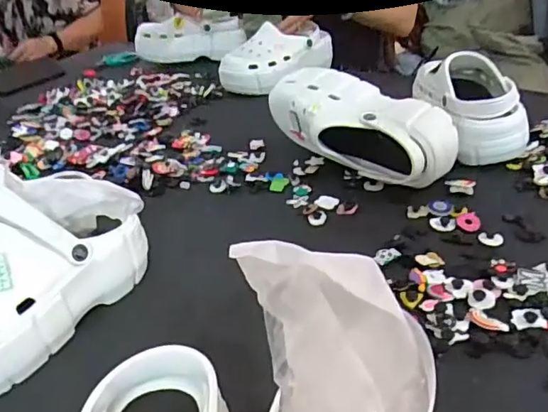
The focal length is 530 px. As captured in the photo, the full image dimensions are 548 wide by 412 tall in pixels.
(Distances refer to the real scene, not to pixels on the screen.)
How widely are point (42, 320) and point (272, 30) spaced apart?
2.498ft

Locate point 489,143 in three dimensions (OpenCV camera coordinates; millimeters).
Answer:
(279, -81, 685)

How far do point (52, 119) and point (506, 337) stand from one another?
2.780 feet

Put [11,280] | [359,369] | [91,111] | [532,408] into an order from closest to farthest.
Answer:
[359,369] → [532,408] → [11,280] → [91,111]

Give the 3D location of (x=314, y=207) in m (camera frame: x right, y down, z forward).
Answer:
(0.049, 0.001, 0.652)

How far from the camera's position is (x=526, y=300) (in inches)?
19.16

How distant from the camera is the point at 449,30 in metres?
2.353

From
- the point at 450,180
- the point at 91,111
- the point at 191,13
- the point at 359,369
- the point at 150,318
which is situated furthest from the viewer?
the point at 191,13

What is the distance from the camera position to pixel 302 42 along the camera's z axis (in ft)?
3.422

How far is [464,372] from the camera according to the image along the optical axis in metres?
0.431

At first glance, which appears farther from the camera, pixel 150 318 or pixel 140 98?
pixel 140 98

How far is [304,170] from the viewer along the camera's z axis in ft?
2.407

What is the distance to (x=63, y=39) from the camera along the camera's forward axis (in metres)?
1.892

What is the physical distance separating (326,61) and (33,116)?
590mm

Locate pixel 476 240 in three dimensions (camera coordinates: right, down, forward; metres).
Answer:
(0.221, 0.038, 0.578)

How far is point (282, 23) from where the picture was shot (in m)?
1.045

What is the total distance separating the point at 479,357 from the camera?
1.449ft

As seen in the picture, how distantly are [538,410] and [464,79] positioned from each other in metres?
0.562

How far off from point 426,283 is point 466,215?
13.3 centimetres

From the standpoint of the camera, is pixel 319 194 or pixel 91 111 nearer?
pixel 319 194

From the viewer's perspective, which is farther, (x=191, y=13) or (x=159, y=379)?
(x=191, y=13)

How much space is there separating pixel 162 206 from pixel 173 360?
37.4 centimetres

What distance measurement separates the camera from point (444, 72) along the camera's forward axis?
0.738m
